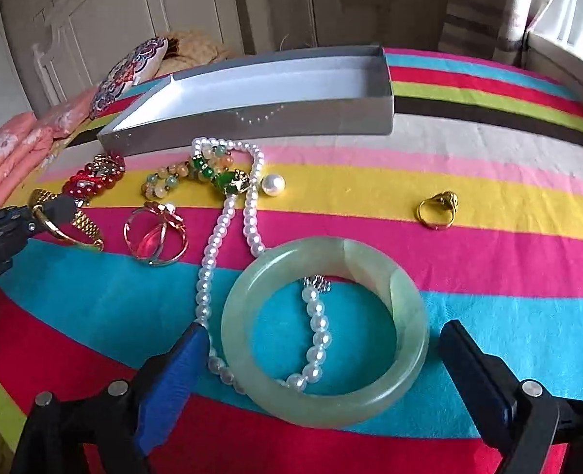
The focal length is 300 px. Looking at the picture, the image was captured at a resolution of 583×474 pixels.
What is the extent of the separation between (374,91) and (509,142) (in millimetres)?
135

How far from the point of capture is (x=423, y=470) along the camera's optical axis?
0.250 ft

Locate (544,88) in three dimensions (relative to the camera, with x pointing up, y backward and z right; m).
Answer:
(0.224, -0.275, 0.357)

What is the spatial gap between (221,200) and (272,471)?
0.16 meters

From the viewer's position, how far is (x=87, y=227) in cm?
17.6

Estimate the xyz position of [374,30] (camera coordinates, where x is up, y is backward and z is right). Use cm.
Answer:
(75.3, -86.5, 27.5)

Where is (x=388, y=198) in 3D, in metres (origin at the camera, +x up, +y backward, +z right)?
(0.023, -0.168, 0.056)

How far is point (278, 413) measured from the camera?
9.3 cm

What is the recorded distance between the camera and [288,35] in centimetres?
94.6

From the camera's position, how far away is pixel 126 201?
8.58 inches

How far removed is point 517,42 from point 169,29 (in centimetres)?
124.1

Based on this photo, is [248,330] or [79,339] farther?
[79,339]

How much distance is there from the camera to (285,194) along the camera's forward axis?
185mm

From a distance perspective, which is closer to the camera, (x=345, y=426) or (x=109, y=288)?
(x=345, y=426)

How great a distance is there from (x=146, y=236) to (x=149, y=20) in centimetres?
132.0

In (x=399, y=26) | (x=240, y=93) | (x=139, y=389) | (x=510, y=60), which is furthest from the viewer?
(x=399, y=26)

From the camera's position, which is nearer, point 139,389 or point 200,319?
point 139,389

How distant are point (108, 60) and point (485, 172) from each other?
165.8 centimetres

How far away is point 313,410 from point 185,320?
3.11 inches

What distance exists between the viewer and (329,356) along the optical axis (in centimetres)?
11.5

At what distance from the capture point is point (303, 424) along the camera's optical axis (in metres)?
0.09

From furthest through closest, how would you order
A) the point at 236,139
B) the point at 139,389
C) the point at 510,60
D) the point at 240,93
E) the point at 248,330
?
1. the point at 510,60
2. the point at 240,93
3. the point at 236,139
4. the point at 248,330
5. the point at 139,389

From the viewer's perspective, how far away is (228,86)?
346 millimetres
